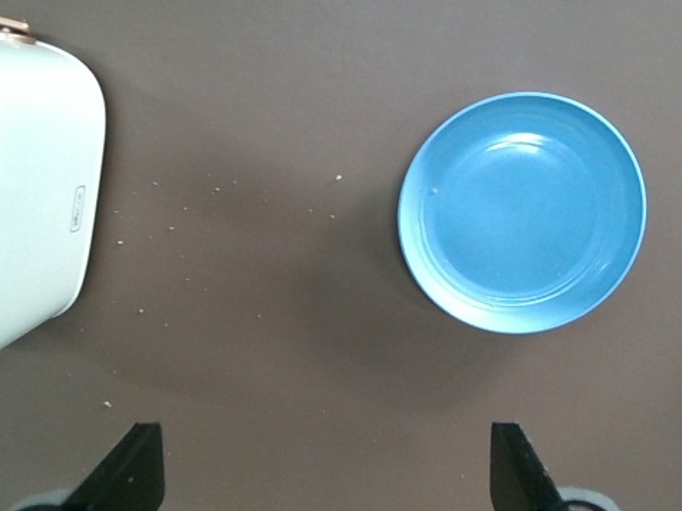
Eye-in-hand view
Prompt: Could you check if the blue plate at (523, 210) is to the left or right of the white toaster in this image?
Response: right

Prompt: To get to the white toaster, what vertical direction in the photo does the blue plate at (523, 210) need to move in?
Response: up

